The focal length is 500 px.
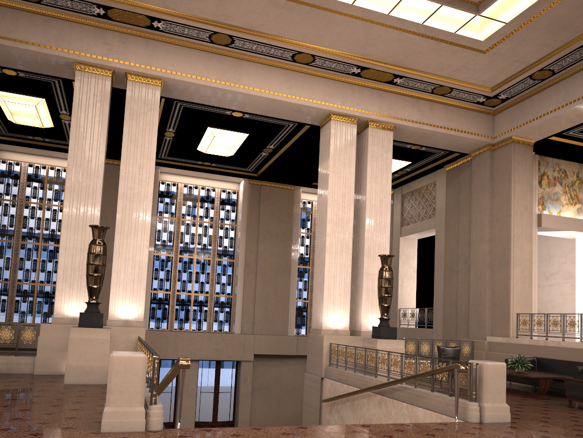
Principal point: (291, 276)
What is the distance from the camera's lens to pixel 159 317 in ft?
58.2

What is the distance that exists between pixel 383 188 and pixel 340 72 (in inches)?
117

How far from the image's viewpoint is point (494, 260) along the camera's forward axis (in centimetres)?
1352

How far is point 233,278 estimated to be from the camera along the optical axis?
18704mm

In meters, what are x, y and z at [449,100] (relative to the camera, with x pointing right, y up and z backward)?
(4.16, 4.63, -13.22)

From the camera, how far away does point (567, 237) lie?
1554 centimetres

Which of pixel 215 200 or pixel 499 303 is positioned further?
pixel 215 200

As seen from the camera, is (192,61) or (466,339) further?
(466,339)

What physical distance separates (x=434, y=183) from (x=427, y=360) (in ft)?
32.8

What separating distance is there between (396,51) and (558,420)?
26.9ft

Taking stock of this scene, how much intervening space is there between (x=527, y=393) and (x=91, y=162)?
390 inches

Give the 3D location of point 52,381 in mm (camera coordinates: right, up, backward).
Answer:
(-4171, -1819, -8738)

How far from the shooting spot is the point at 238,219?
18716mm

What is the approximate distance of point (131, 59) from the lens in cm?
1061

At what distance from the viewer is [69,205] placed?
33.4ft

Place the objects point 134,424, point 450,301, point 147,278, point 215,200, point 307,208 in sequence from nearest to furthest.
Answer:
1. point 134,424
2. point 450,301
3. point 147,278
4. point 215,200
5. point 307,208

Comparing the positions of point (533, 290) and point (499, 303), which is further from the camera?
point (533, 290)

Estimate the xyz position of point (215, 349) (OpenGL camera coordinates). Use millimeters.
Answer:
(-2626, -2505, -17327)

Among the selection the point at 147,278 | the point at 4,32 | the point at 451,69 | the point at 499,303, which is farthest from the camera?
the point at 147,278

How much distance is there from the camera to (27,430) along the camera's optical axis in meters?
5.12

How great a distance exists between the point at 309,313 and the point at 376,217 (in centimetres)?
780

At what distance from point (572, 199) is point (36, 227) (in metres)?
16.9

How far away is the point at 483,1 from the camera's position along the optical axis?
374 inches
